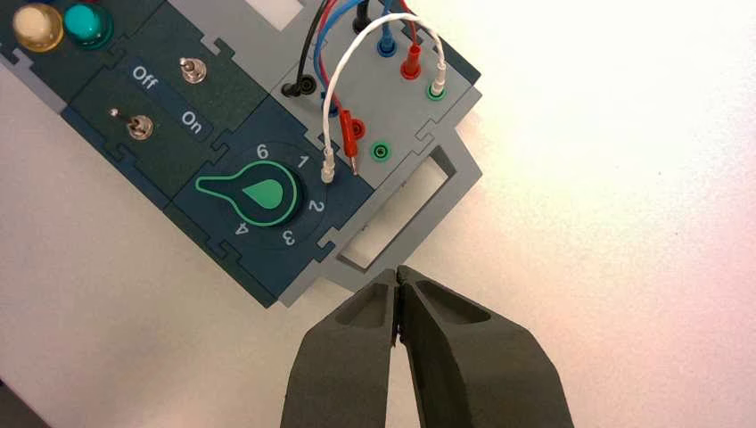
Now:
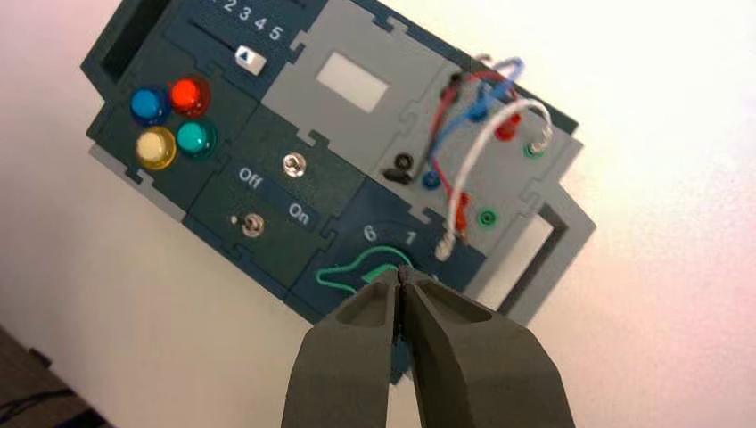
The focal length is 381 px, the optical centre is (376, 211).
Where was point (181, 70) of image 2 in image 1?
out of view
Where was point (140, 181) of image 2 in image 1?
[16, 61]
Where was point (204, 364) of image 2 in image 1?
[80, 284]
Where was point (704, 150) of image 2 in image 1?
[599, 134]
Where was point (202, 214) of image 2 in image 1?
[85, 108]
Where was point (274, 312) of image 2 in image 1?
[165, 238]
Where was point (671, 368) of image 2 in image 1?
[541, 331]
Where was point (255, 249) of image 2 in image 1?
[139, 152]
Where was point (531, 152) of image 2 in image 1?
[432, 94]
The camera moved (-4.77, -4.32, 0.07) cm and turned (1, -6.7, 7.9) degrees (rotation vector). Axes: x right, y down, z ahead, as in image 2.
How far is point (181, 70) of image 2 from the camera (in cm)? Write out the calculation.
Match in image 1: out of view, so can't triangulate
Depth by eye ~ 29.4 cm
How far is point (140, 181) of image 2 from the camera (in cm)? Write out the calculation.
Match in image 1: (16, 61)
Lens distortion: small
Corrected for the turn = (16, 61) rotated by (-1, 6.7, -7.9) degrees = (79, 125)
Disparity in x = 79 - 140 = -61 px
Pixels from centre = 79 - 376 = -297 px
Depth = (focal length * move right - pixels from centre * move ahead) / disparity = (381 * (-4.77) - (-297) * 0.07) / (-61) = (-1817.37 - (-20.79)) / (-61) = -1796.58 / (-61) = 29.5 cm
